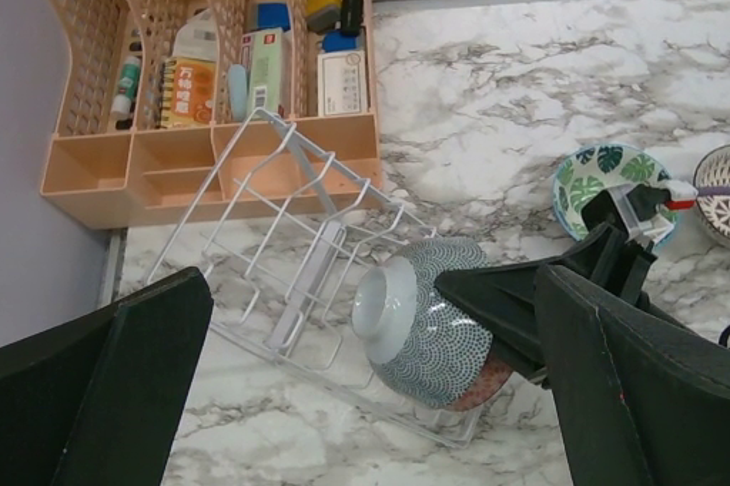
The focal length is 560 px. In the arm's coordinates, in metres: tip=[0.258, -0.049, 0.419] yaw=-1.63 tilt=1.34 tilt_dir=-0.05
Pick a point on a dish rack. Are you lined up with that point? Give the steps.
Dish rack: at (284, 271)
Going straight down, the gripper lands at: (401, 399)
Gap right in the image: about -0.126 m
Gap up in the image: about 0.151 m
Image right, in the arm's axes = (cos(yaw), sin(yaw)) = (cos(-1.63), sin(-1.63)) = (-0.059, -0.998)
Image up, in the arm's axes = (-sin(yaw), cos(yaw)) = (0.998, -0.059)
Move = gap right * image right + gap up * image up = -0.126 * (-0.059, -0.998) + 0.151 * (0.998, -0.059) = (0.158, 0.117) m
New position = tip + move = (0.258, -0.049) + (0.158, 0.117) = (0.416, 0.068) m
Length of the move = sqrt(0.158^2 + 0.117^2) = 0.197 m
Lined up (within 0.02 m)? 0.197 >= 0.02, so no
